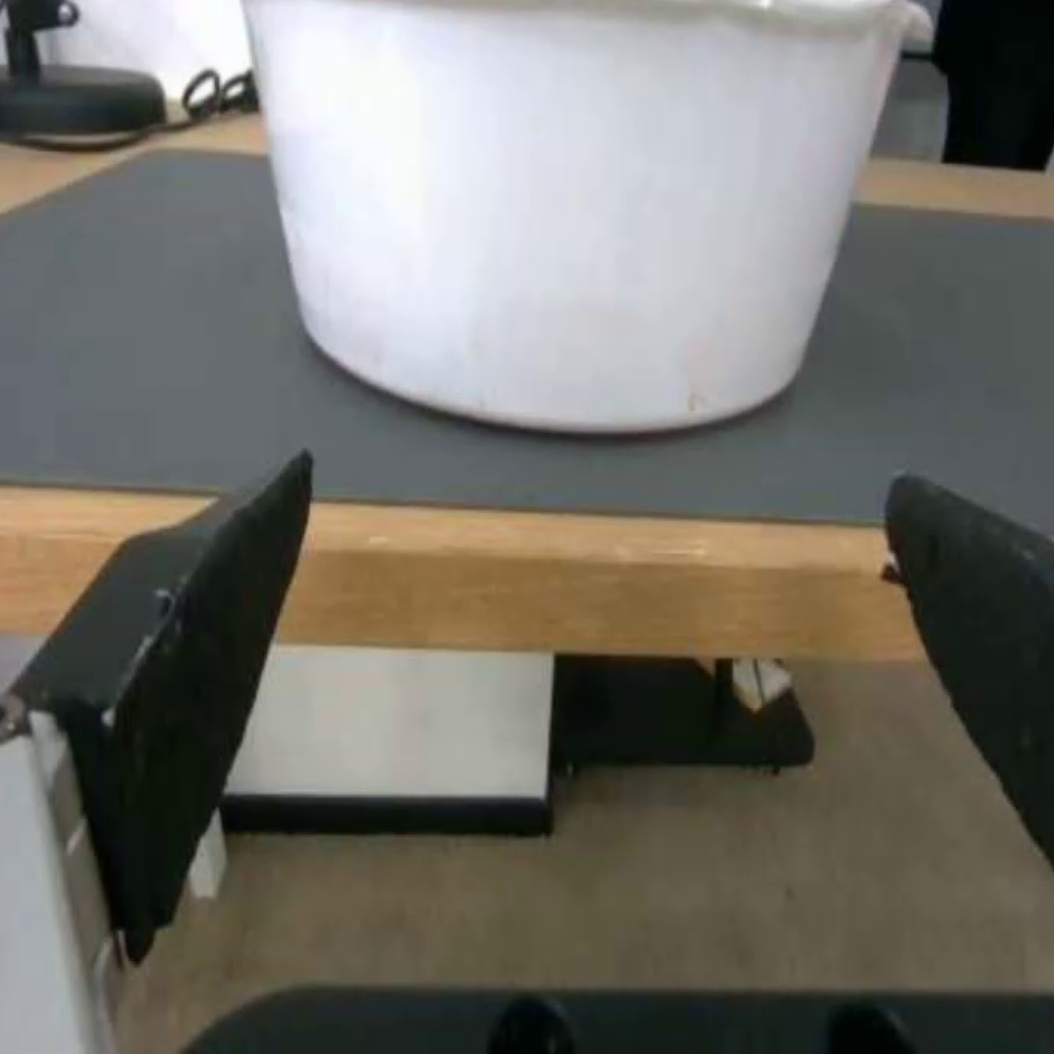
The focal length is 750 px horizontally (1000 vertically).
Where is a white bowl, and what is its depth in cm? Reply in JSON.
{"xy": [567, 186], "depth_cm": 19.3}
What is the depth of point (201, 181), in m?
0.458
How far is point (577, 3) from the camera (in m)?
0.172
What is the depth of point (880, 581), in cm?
19.3
